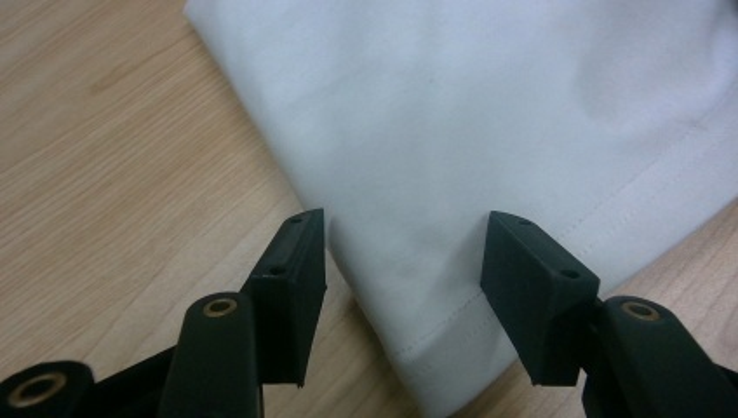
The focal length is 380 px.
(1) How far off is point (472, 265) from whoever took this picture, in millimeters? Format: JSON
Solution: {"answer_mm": 93}
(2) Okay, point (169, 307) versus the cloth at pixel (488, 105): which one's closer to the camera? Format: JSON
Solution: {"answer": "cloth at pixel (488, 105)"}
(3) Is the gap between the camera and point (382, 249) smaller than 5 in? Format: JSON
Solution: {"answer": true}
